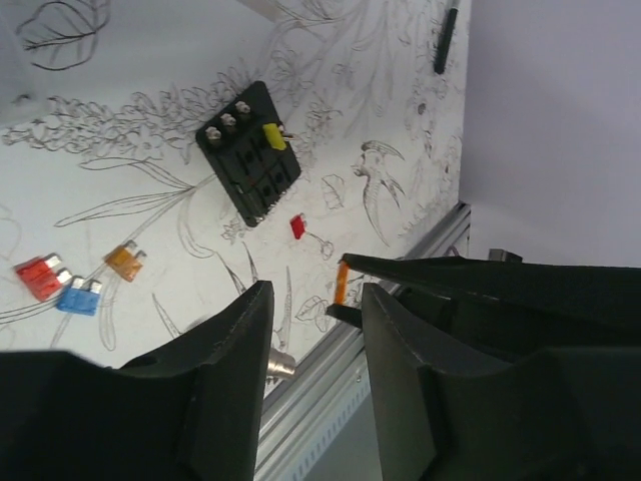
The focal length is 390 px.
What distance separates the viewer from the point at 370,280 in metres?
0.49

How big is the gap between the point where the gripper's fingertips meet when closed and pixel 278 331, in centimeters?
22.7

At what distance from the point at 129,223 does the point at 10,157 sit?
6.5 centimetres

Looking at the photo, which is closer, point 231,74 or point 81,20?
point 81,20

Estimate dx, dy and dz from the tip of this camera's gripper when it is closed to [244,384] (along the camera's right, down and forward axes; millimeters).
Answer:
(-16, 23, -37)

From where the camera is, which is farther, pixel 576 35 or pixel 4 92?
pixel 576 35

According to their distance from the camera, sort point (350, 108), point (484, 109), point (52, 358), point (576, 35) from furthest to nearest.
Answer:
point (484, 109) > point (576, 35) > point (350, 108) > point (52, 358)

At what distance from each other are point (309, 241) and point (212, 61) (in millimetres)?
180

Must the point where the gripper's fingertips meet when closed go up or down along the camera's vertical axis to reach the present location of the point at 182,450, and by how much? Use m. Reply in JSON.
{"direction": "down", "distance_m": 0.018}

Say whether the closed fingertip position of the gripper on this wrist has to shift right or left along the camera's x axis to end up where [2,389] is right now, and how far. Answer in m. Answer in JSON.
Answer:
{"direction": "left", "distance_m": 0.021}

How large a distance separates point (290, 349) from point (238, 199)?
175 millimetres

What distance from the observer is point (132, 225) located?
22.9 cm

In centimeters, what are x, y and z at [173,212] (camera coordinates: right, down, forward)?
(-9.4, -1.8, 24.9)

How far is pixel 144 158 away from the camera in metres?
0.23

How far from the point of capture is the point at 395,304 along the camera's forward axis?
0.12 m

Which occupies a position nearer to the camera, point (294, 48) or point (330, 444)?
point (294, 48)

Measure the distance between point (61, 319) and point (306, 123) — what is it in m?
0.23

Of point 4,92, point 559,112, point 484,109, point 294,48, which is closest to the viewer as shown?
point 4,92

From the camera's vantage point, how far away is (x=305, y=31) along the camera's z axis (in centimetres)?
30.9

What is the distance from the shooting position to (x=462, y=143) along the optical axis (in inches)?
26.83

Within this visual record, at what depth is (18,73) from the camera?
0.17 m

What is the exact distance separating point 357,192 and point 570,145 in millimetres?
405

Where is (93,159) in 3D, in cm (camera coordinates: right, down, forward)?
(-11.9, -4.3, 20.4)

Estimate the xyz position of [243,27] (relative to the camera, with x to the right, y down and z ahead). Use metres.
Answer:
(-0.052, -0.144, 0.261)

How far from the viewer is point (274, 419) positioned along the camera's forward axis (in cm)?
38.9

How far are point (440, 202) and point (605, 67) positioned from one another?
0.947 ft

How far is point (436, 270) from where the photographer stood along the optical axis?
0.17m
